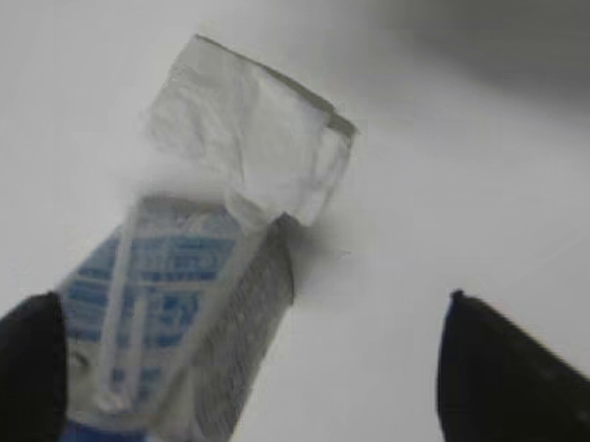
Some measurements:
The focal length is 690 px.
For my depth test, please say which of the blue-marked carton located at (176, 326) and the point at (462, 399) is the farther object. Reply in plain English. As for the blue-marked carton located at (176, 326) and the point at (462, 399), the farther away is the blue-marked carton located at (176, 326).
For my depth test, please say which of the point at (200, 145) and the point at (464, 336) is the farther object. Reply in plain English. As for the point at (200, 145) and the point at (464, 336), the farther away is the point at (200, 145).
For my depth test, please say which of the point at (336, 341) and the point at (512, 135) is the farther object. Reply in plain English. As for the point at (336, 341) and the point at (512, 135), the farther away is the point at (336, 341).
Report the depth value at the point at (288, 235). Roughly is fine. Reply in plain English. From where the picture was taken, the point at (288, 235) is about 10 inches away.
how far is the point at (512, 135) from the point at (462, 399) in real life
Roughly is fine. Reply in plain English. The real-world distance between the point at (462, 399) and the point at (512, 135) is approximately 5 inches.
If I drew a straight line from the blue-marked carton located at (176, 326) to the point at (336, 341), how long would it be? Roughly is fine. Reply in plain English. The segment joining the blue-marked carton located at (176, 326) and the point at (336, 341) has a length of 3 inches.
